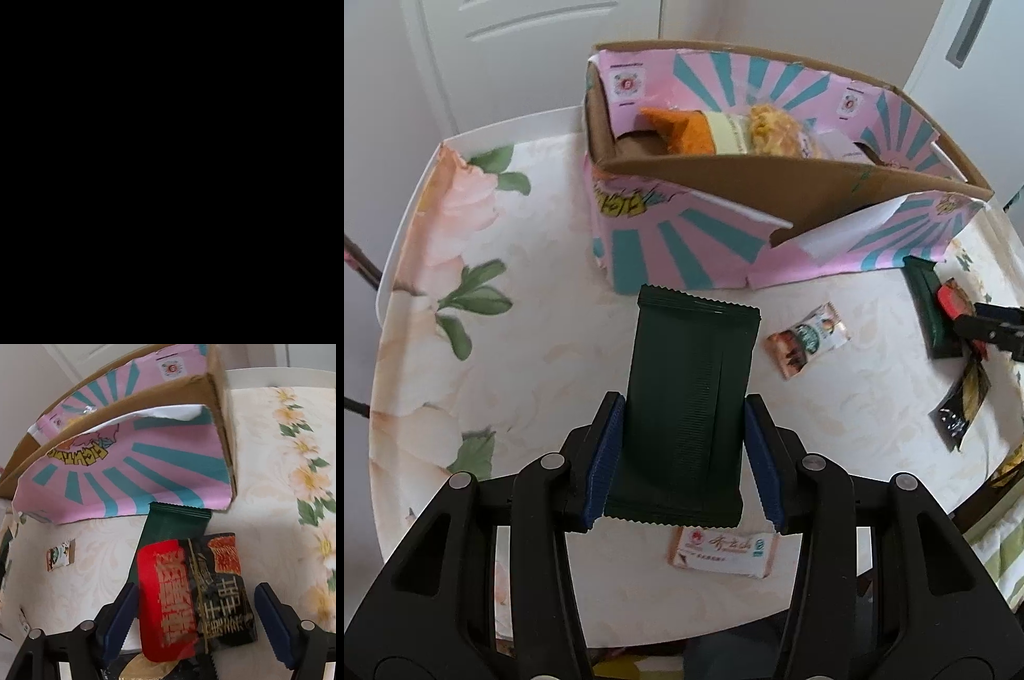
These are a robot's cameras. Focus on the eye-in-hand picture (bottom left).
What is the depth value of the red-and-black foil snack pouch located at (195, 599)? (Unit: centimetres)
I'd say 10.2 cm.

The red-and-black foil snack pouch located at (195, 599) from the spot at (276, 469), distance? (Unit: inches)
It comes to 4.9 in.

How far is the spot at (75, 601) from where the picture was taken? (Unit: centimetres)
I'd say 16.8 cm.

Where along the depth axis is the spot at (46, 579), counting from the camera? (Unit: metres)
Maybe 0.205 m.

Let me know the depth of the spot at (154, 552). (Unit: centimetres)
It's about 12.3 cm away.

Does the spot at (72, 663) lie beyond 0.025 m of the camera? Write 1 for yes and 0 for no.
1

